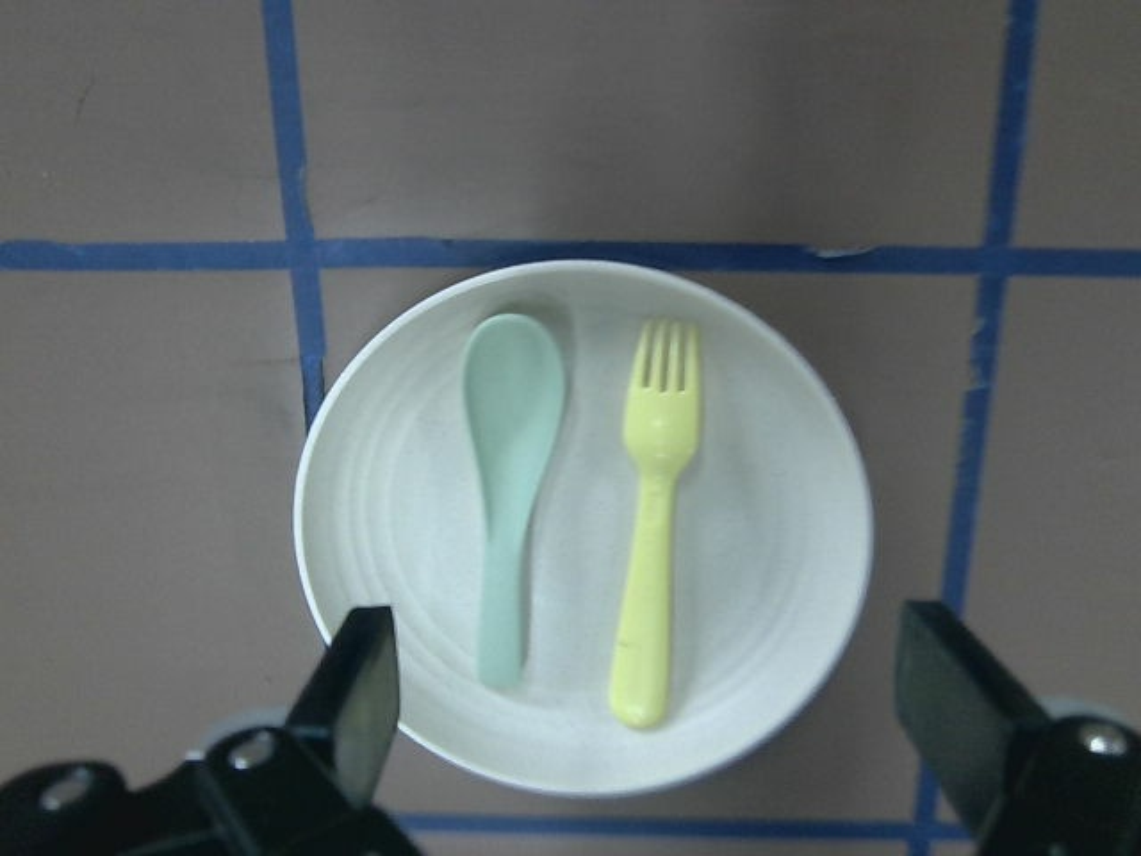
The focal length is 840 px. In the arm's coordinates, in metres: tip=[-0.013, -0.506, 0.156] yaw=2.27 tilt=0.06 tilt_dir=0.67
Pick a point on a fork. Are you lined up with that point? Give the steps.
Fork: pixel (664, 400)
Going straight down, the gripper lands at: (627, 436)
Offset right in the picture: about 0.012 m
Offset up in the picture: about 0.012 m
Picture right, in the arm's axes = (cos(yaw), sin(yaw)) = (cos(2.27), sin(2.27)) = (-0.644, 0.765)
Picture up, in the arm's axes = (-sin(yaw), cos(yaw)) = (-0.765, -0.644)
Move = offset right * picture right + offset up * picture up = 0.012 * (-0.644, 0.765) + 0.012 * (-0.765, -0.644) = (-0.017, 0.001) m
New position = tip + move = (-0.013, -0.506) + (-0.017, 0.001) = (-0.030, -0.505) m
Distance to move = sqrt((-0.017)^2 + 0.001^2) = 0.017 m
Lined up (within 0.02 m)? 0.017 < 0.02, so yes
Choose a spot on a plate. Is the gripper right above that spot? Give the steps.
Plate: pixel (774, 507)
Going straight down, the gripper lands at: (627, 436)
Offset right in the picture: about 0.056 m
Offset up in the picture: about -0.036 m
Picture right, in the arm's axes = (cos(yaw), sin(yaw)) = (cos(2.27), sin(2.27)) = (-0.644, 0.765)
Picture up, in the arm's axes = (-sin(yaw), cos(yaw)) = (-0.765, -0.644)
Move = offset right * picture right + offset up * picture up = 0.056 * (-0.644, 0.765) + (-0.036) * (-0.765, -0.644) = (-0.009, 0.066) m
New position = tip + move = (-0.013, -0.506) + (-0.009, 0.066) = (-0.022, -0.440) m
Distance to move = sqrt((-0.009)^2 + 0.066^2) = 0.067 m
Lined up (within 0.02 m)? 0.067 >= 0.02, so no
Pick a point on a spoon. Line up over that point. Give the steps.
Spoon: pixel (512, 364)
Going straight down, the gripper lands at: (627, 436)
Offset right in the picture: about -0.038 m
Offset up in the picture: about 0.026 m
Picture right, in the arm's axes = (cos(yaw), sin(yaw)) = (cos(2.27), sin(2.27)) = (-0.644, 0.765)
Picture up, in the arm's axes = (-sin(yaw), cos(yaw)) = (-0.765, -0.644)
Move = offset right * picture right + offset up * picture up = -0.038 * (-0.644, 0.765) + 0.026 * (-0.765, -0.644) = (0.005, -0.046) m
New position = tip + move = (-0.013, -0.506) + (0.005, -0.046) = (-0.008, -0.552) m
Distance to move = sqrt(0.005^2 + (-0.046)^2) = 0.046 m
Lined up already (within 0.02 m)? 0.046 >= 0.02, so no
